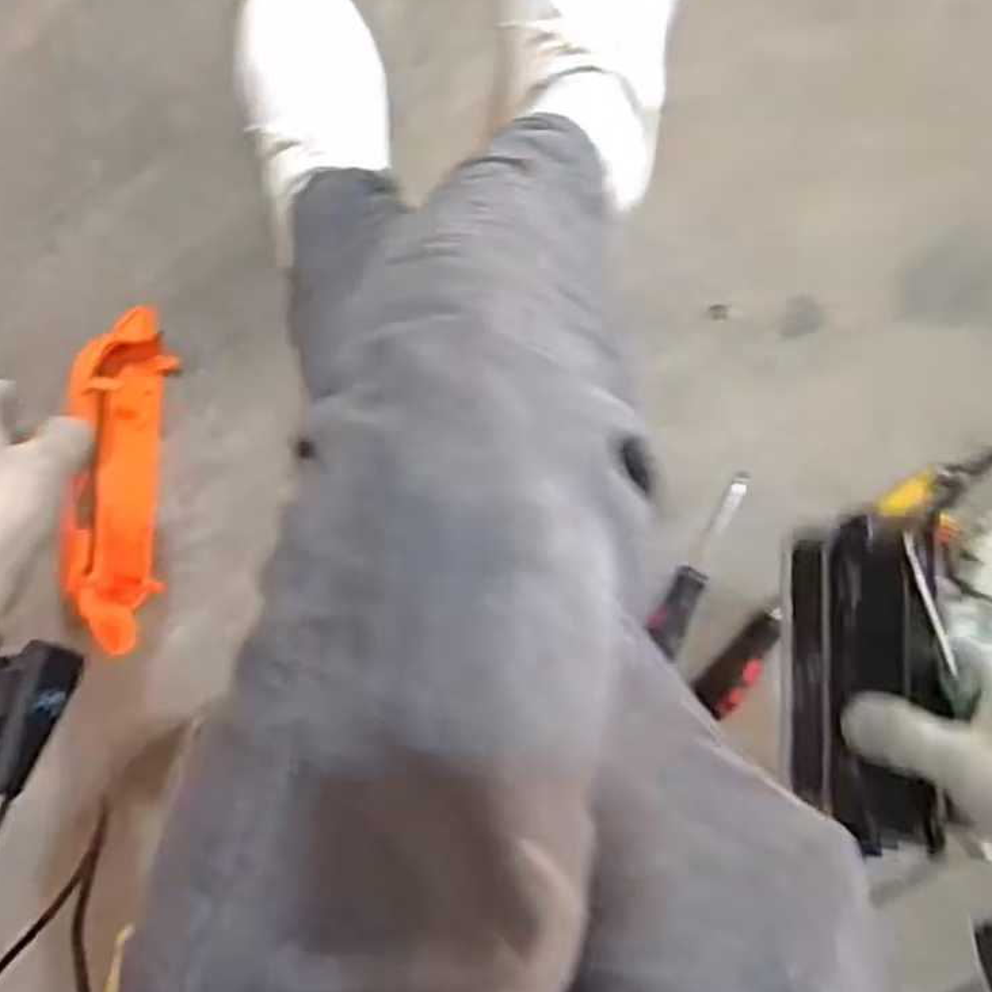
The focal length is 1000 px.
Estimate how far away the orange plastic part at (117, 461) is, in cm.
78.6
